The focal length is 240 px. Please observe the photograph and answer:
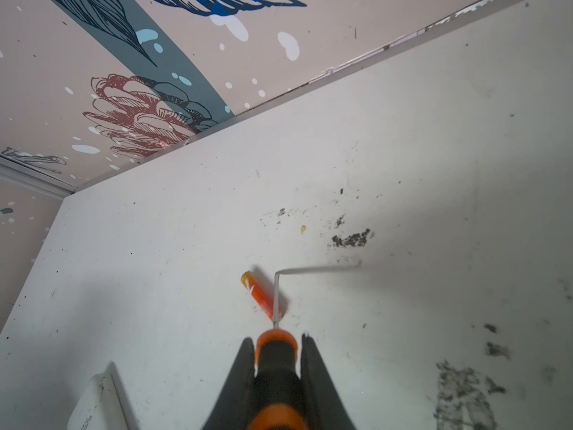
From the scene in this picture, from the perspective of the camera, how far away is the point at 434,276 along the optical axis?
0.129 metres

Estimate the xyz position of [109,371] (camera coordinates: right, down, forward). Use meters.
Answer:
(-0.188, 0.154, 0.251)

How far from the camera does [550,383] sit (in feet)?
0.319

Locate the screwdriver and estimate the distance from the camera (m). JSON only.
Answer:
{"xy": [277, 368], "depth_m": 0.076}

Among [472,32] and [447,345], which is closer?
[447,345]

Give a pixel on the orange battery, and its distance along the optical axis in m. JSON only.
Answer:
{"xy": [262, 298], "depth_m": 0.176}

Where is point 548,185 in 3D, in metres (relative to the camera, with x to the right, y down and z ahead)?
(0.123, -0.013, 0.118)

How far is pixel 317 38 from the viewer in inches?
9.16

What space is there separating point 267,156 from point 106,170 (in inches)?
19.67

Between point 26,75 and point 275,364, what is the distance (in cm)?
50.2

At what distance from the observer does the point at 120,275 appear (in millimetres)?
310

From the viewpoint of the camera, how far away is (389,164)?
16.4cm

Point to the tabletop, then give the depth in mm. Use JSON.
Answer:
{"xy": [457, 149], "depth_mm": 144}

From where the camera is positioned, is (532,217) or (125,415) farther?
(125,415)

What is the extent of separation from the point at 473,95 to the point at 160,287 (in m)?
0.303

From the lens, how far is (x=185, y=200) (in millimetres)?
287

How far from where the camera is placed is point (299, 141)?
217 mm

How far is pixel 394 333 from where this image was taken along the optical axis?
129mm

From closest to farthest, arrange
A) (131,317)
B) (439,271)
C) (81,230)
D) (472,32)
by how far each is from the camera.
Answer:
(439,271) < (472,32) < (131,317) < (81,230)

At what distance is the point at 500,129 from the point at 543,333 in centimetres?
9.6
